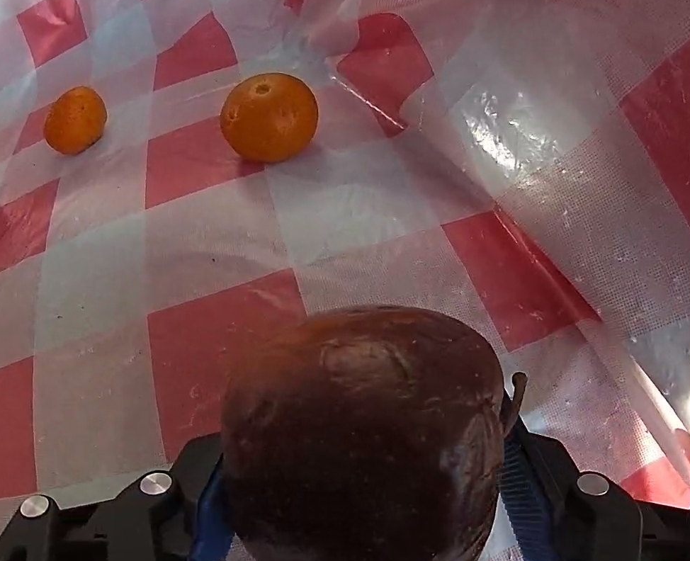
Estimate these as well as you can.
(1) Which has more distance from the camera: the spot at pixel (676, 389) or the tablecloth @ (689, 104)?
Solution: the spot at pixel (676, 389)
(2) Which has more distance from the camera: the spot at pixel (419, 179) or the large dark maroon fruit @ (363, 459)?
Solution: the spot at pixel (419, 179)
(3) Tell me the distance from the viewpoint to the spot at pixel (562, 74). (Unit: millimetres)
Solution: 96 millimetres
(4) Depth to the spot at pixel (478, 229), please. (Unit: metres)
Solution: 0.158 metres
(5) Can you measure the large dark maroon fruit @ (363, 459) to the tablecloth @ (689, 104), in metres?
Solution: 0.098 metres
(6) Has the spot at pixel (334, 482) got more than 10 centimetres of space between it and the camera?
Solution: no
